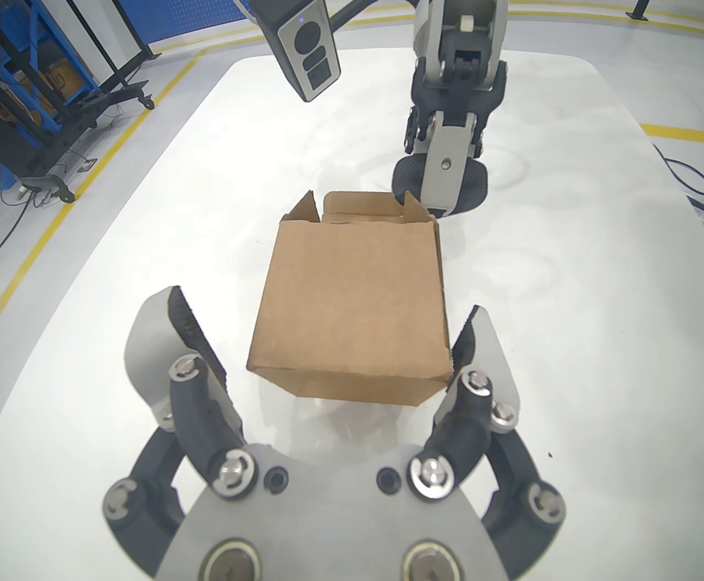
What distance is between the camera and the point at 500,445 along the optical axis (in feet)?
0.250

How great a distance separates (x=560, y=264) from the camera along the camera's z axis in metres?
0.201

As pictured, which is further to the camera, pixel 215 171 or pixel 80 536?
pixel 215 171

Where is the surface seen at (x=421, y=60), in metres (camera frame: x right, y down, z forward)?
(0.046, -0.127, 0.136)

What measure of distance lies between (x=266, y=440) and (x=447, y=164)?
198mm

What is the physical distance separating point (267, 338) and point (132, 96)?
266.2 centimetres

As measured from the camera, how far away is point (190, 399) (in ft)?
0.239

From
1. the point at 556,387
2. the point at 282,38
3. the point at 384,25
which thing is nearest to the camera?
the point at 282,38

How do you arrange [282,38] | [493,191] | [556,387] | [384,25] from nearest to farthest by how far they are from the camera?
[282,38] < [556,387] < [493,191] < [384,25]

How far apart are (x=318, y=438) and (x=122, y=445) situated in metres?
0.136

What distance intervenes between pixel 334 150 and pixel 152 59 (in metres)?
3.731

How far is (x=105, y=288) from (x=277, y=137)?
253 mm

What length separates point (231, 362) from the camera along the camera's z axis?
0.192m

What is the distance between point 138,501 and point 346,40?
9.223ft

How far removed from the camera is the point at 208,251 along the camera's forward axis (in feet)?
0.807

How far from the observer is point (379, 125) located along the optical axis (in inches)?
12.22

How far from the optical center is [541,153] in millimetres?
262

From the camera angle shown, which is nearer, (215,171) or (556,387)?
(556,387)

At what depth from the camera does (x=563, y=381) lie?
16.1 centimetres

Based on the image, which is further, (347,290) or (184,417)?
(347,290)

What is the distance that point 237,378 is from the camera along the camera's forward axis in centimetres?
18.5

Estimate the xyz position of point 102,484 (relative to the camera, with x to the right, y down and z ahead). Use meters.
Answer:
(-0.155, 0.126, 0.159)

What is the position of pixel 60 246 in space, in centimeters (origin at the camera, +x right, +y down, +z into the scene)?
(-142.6, -25.3, 126.5)
